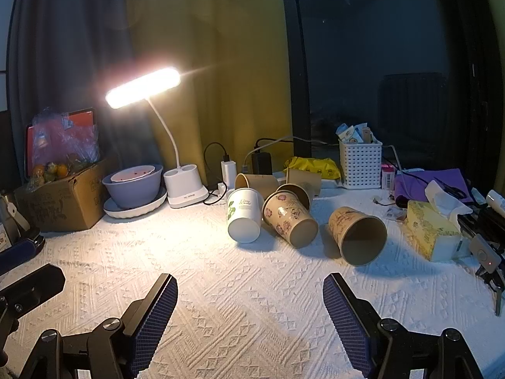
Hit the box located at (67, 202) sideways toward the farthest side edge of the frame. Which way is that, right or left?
right
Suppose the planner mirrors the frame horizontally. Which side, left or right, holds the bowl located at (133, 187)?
right
